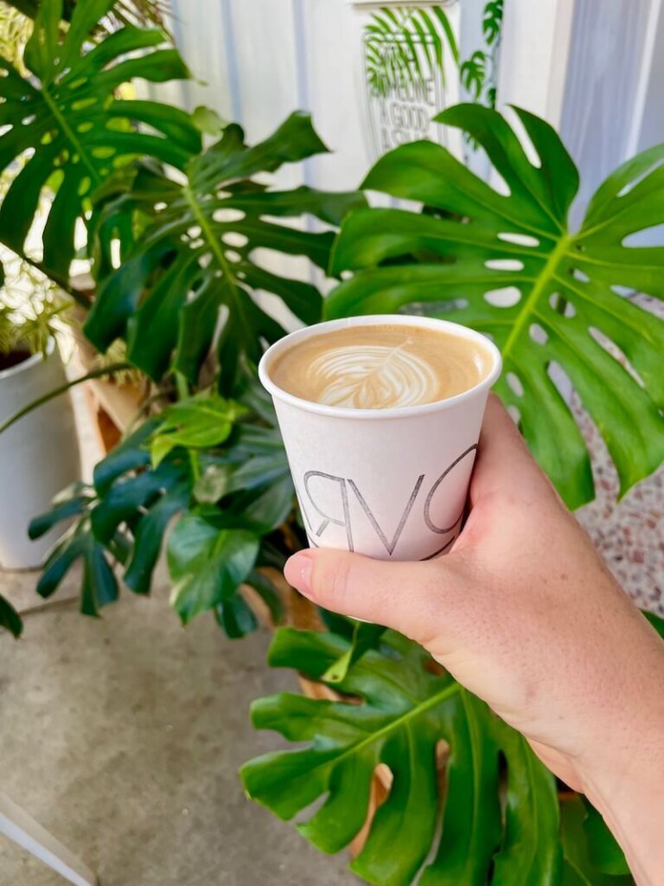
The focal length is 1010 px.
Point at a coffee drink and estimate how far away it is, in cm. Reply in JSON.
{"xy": [381, 366], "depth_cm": 38.1}
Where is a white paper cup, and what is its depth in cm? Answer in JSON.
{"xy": [382, 458], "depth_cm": 35.2}
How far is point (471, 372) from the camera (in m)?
0.373
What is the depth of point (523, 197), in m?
0.514
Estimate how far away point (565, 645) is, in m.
0.370
